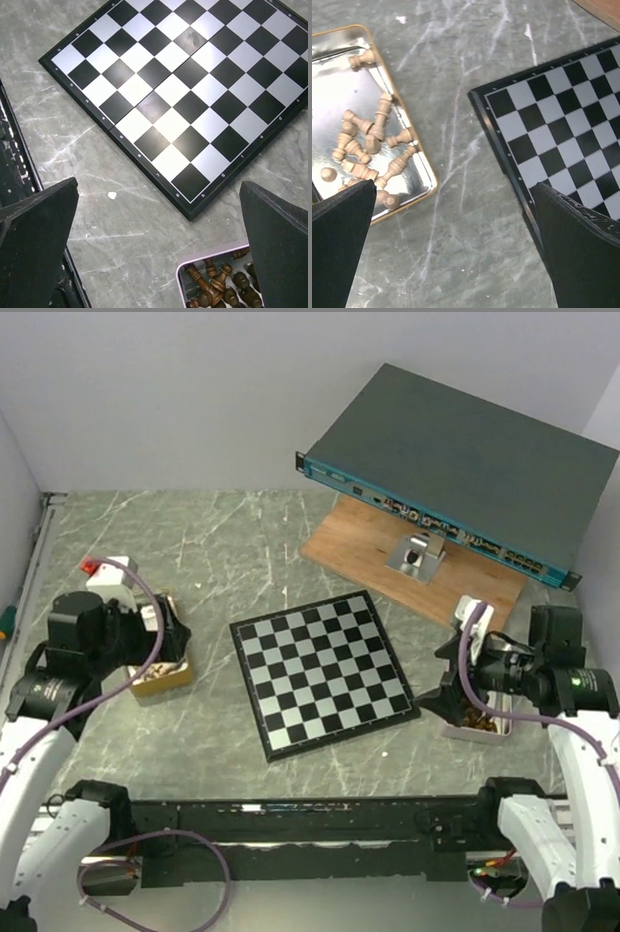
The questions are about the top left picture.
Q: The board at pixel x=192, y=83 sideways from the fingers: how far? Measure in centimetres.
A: 3.5 to the right
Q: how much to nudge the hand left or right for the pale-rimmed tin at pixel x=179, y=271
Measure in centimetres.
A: 1.8 to the right
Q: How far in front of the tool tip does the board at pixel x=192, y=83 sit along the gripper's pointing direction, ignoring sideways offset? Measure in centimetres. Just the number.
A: 20.1
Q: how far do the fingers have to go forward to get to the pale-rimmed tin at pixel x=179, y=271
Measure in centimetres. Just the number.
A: 0.9
